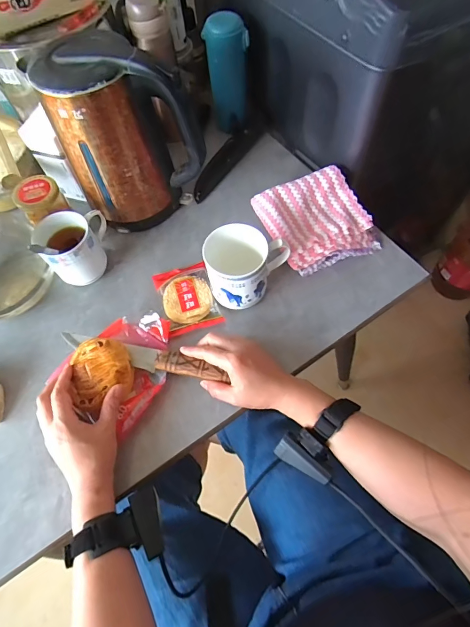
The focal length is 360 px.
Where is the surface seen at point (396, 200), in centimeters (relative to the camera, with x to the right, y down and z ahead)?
(49.1, -34.3, 109.8)

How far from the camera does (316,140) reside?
24.39 inches

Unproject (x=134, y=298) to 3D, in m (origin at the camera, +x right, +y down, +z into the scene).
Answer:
(-0.156, -0.024, 0.559)

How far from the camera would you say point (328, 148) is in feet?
1.994

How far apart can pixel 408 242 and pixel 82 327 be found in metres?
1.039

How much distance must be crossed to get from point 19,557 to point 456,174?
1.143 meters

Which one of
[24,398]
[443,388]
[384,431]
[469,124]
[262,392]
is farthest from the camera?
[443,388]

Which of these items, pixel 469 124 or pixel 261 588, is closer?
pixel 261 588

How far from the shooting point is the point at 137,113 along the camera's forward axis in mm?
472

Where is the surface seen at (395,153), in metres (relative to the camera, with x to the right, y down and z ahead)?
(0.446, -0.442, 1.002)

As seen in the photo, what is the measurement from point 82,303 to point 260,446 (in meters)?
0.363

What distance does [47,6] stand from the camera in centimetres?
49.0

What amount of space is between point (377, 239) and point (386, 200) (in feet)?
2.121

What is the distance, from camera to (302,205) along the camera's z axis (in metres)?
0.573

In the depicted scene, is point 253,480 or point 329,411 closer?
point 329,411

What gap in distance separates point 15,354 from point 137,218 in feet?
0.900

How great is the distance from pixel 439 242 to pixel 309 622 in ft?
3.527

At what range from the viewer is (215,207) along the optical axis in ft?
2.056

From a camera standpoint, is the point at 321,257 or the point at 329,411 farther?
the point at 321,257

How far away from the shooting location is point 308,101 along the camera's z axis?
0.585 metres

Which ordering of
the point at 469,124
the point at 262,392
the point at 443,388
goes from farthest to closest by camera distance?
the point at 443,388 > the point at 469,124 > the point at 262,392

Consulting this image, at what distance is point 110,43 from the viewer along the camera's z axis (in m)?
0.433

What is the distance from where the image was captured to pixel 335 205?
0.575m
